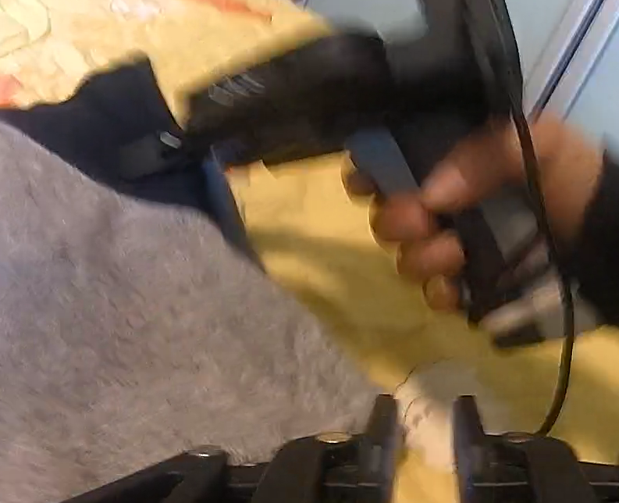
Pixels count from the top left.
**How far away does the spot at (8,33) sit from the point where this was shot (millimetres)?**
450 millimetres

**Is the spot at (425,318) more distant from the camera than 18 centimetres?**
yes

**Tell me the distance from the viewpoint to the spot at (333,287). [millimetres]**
327 millimetres

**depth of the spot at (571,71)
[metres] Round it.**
0.88 metres

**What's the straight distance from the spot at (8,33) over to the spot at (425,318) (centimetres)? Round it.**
43 centimetres

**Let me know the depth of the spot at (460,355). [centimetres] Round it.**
32 centimetres

